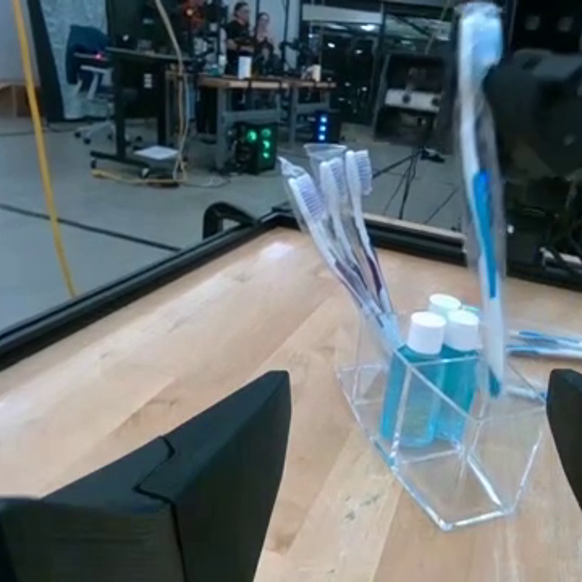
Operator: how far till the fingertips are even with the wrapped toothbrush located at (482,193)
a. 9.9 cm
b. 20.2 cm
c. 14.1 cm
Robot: c.
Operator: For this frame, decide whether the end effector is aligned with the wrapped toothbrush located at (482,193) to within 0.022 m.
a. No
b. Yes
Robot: a.
